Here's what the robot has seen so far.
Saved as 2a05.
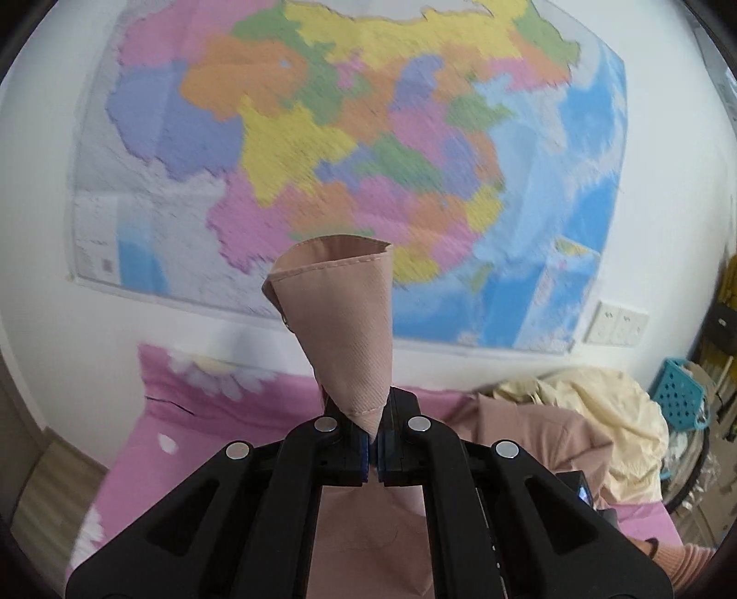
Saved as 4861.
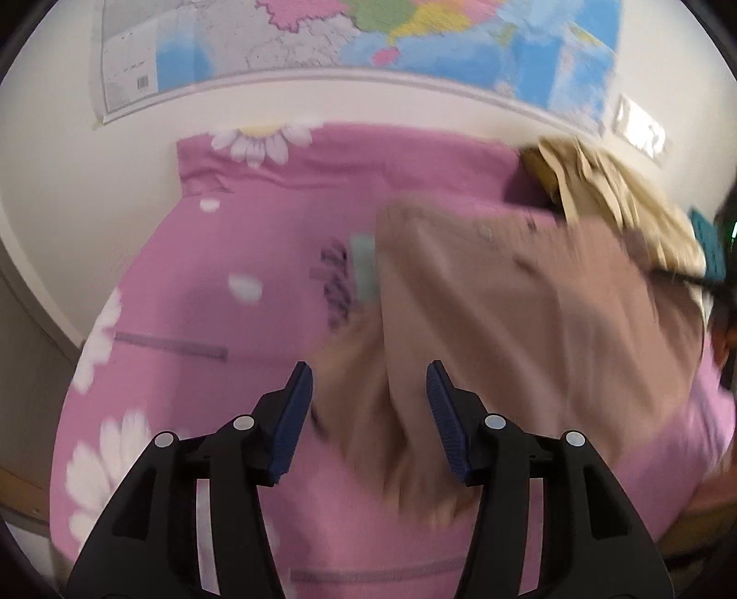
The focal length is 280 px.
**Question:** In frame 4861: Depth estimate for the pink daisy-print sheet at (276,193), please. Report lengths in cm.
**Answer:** 32.7cm or so.

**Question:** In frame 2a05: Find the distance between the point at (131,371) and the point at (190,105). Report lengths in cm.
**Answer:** That's roughly 41.9cm.

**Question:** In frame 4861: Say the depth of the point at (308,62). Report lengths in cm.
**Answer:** About 26.4cm from the camera.

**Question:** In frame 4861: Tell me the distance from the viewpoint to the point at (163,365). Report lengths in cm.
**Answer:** Roughly 16.6cm from the viewpoint.

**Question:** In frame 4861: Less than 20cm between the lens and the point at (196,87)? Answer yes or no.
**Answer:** No.

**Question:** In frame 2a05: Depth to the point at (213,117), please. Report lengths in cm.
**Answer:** I'd say 22.2cm.

